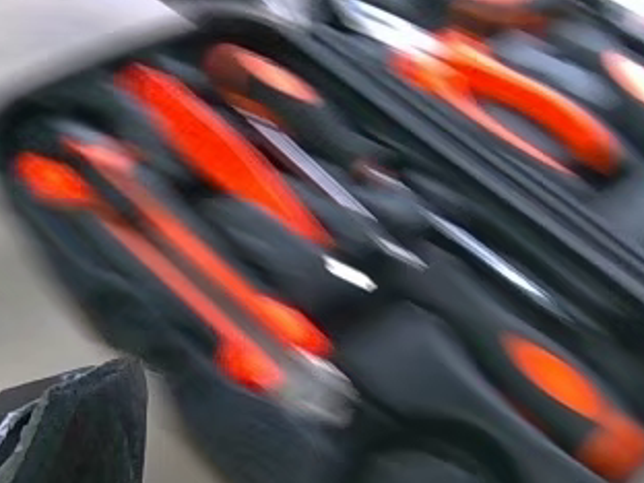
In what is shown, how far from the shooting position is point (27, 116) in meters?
0.283

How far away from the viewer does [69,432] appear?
0.074 m

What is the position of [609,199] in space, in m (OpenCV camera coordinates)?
(0.104, -0.015, 0.293)

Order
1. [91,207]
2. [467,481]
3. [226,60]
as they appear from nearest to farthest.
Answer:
[467,481], [91,207], [226,60]

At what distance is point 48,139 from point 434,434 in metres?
0.160

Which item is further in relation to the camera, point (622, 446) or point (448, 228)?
point (448, 228)

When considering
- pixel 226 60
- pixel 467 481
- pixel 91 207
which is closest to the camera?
pixel 467 481

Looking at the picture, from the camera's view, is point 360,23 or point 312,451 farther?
point 360,23

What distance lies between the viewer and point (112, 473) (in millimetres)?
87

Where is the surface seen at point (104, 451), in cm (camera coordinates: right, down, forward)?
(-2.3, 2.2, 8.4)

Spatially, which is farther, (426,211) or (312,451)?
(426,211)

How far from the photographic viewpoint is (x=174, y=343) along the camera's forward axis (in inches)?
9.32

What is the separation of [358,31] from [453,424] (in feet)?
0.603

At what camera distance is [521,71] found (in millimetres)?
348

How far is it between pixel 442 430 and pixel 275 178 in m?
0.105

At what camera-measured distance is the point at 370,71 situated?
32.1 centimetres

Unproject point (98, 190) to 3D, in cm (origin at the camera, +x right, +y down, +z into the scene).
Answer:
(-7.2, -1.6, 26.5)

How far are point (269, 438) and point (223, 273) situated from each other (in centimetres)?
5.6

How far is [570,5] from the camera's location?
378mm

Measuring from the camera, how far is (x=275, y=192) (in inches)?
10.89

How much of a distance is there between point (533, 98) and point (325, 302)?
0.141m

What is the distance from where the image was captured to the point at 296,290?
253 mm

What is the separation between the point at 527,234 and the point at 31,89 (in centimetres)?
17.8
